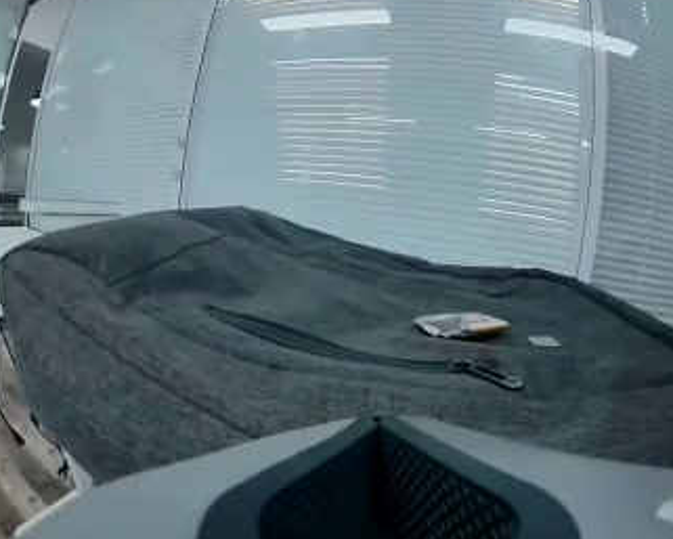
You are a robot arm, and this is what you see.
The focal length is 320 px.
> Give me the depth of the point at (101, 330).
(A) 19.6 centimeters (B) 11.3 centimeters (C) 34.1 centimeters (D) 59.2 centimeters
(B) 11.3 centimeters
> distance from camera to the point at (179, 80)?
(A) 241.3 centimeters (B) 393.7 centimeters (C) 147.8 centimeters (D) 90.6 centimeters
(D) 90.6 centimeters
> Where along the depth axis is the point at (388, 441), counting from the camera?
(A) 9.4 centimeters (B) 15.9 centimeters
(A) 9.4 centimeters
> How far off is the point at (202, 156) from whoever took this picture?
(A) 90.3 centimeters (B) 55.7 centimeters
(A) 90.3 centimeters
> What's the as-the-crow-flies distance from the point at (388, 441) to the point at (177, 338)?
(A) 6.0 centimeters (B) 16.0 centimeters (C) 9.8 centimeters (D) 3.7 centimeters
(C) 9.8 centimeters
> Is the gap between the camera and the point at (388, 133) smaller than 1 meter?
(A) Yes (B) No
(A) Yes
